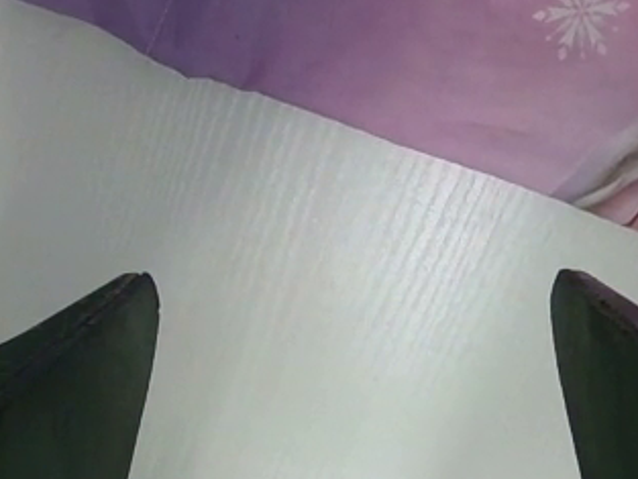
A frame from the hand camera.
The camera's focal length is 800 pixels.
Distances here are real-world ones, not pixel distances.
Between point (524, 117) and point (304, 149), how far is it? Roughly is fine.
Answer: Best guess: 8 centimeters.
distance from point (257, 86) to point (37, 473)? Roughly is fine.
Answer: Around 18 centimeters, point to point.
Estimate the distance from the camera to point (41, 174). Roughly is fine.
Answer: Roughly 26 centimeters from the viewpoint.
